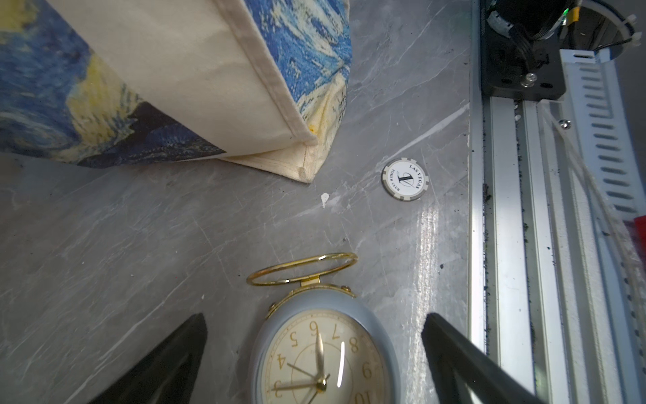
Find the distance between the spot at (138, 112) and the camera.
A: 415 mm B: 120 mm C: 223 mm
B
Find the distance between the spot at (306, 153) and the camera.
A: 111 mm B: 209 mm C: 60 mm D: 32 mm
B
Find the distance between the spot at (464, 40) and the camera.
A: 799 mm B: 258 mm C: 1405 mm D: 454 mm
B
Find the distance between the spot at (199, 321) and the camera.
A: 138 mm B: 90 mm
B
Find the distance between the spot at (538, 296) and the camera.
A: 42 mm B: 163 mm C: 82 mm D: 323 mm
B
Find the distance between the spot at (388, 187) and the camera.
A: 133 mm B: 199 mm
B
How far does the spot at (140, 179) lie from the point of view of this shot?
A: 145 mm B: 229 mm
B
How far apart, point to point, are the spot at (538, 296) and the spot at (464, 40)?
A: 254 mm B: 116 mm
A
